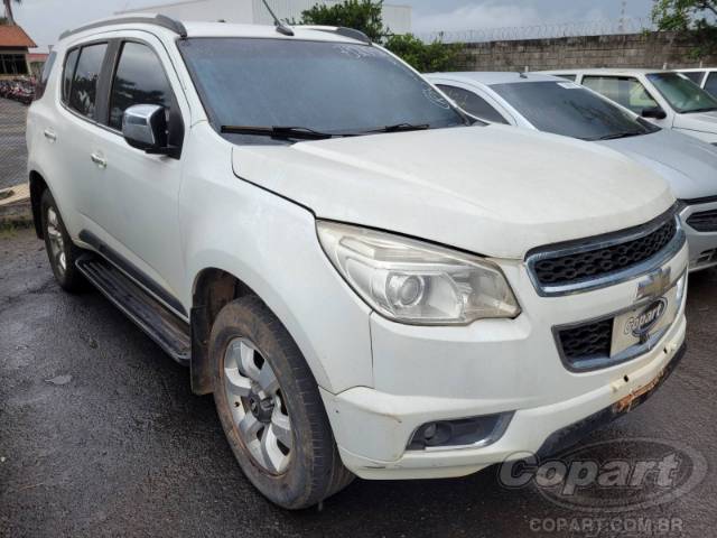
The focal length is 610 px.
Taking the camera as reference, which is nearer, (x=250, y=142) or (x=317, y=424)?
(x=317, y=424)

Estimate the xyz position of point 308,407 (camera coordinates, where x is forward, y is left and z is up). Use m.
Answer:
(2.02, 0.16, -0.46)

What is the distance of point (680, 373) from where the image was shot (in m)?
3.48

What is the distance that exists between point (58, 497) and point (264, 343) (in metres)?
1.22

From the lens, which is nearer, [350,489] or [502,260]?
[502,260]

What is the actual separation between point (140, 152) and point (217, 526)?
5.82ft

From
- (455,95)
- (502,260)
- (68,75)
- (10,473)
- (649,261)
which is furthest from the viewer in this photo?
(455,95)

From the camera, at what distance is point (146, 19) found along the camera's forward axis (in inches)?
131

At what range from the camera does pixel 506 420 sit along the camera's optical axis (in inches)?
74.4

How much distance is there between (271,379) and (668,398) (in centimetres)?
220

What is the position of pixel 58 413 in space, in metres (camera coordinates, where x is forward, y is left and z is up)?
(3.19, 1.56, -0.75)

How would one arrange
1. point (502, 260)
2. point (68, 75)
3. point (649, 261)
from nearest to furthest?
point (502, 260)
point (649, 261)
point (68, 75)

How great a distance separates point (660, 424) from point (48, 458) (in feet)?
9.50

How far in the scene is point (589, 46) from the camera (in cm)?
1605

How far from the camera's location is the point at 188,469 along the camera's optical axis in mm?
2723

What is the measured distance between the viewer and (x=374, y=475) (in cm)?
196

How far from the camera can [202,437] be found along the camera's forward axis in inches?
116

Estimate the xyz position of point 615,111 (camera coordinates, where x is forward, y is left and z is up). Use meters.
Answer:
(5.80, -2.44, 1.49)

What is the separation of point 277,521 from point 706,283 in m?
4.08

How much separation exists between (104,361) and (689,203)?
3984 mm

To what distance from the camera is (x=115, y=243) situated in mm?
3553

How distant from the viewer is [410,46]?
65.2 feet
